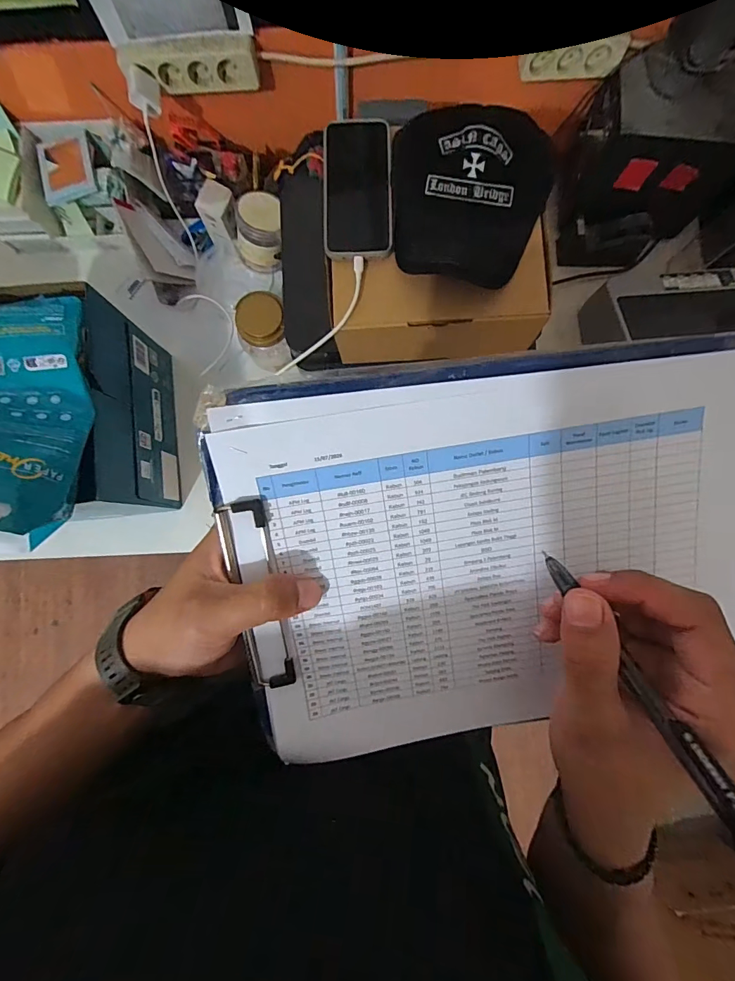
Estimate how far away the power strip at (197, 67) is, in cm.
62.2
